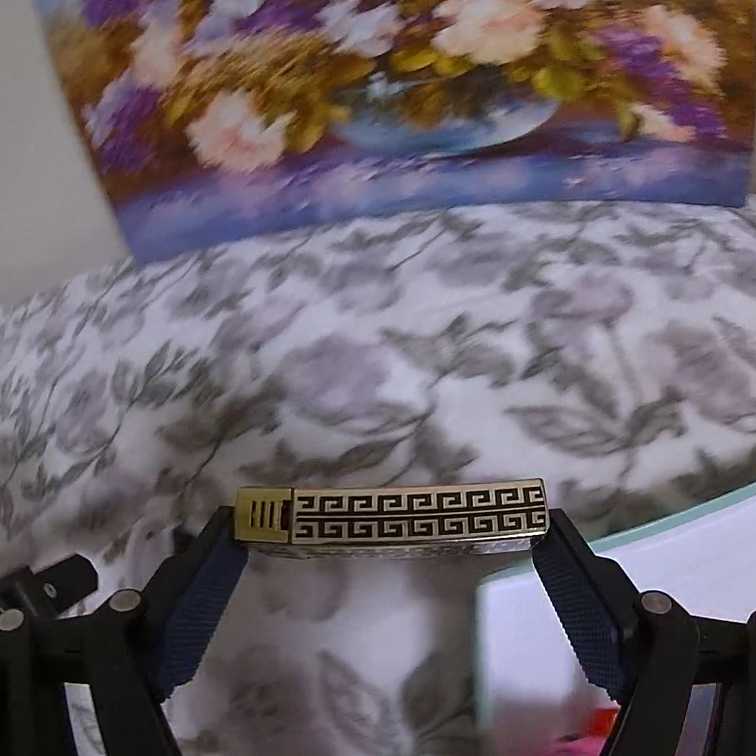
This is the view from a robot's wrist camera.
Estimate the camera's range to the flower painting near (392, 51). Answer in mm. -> About 240 mm.
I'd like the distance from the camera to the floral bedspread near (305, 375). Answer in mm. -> About 237 mm.
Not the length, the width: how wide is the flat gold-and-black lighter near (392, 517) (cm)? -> About 1.7 cm.
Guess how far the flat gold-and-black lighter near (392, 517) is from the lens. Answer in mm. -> About 108 mm.
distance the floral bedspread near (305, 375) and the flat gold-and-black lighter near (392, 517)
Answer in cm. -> About 14.3 cm.
